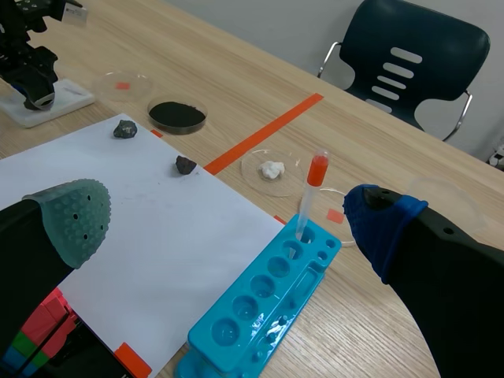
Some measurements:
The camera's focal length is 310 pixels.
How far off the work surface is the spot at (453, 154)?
0.0 cm.
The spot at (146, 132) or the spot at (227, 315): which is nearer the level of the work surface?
The spot at (146, 132).
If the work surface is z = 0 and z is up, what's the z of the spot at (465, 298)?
22.9 cm.
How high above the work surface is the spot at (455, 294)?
22.7 cm.
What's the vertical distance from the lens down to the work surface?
28.6 cm.
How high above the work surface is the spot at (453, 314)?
22.3 cm.
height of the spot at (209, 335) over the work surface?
7.0 cm.
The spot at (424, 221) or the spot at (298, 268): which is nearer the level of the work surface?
The spot at (298, 268).
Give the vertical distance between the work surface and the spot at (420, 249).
22.4 cm.
